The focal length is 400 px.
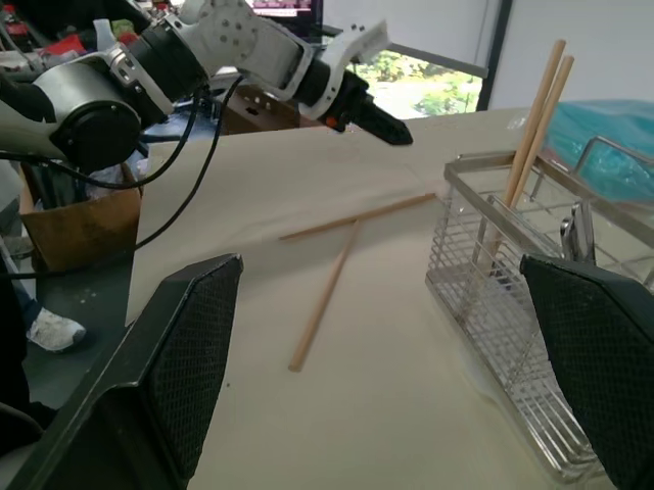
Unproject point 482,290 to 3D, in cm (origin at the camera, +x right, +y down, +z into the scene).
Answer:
(12.6, 3.6, 31.2)

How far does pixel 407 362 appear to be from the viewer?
13.00 inches

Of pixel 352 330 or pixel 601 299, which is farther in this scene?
pixel 352 330

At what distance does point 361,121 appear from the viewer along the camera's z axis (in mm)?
461

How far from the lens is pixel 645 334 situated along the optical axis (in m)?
0.063

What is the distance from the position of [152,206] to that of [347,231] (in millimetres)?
248

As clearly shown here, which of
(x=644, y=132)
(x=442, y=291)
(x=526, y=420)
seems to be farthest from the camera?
(x=644, y=132)

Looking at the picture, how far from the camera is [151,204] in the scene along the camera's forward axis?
51.2 cm

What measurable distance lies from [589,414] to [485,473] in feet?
0.738

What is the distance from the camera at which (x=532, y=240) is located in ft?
0.752

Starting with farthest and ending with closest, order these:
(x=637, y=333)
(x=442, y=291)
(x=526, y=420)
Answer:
(x=442, y=291) > (x=526, y=420) > (x=637, y=333)

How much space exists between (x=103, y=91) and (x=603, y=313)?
344mm

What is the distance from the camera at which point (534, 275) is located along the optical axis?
96 mm

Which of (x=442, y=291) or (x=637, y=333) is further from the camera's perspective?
(x=442, y=291)

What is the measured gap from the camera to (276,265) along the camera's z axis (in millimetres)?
428

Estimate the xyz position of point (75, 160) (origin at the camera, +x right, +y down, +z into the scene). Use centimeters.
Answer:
(-19.0, -6.5, 31.0)

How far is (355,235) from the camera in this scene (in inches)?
18.59

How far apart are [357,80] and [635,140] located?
1.269ft

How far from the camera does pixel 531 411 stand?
0.921 ft

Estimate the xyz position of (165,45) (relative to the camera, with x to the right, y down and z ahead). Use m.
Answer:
(-0.126, -0.161, 0.323)

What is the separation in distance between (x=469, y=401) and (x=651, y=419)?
26.4 cm

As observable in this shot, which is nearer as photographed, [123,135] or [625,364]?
[625,364]

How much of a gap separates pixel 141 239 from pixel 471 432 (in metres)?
0.382
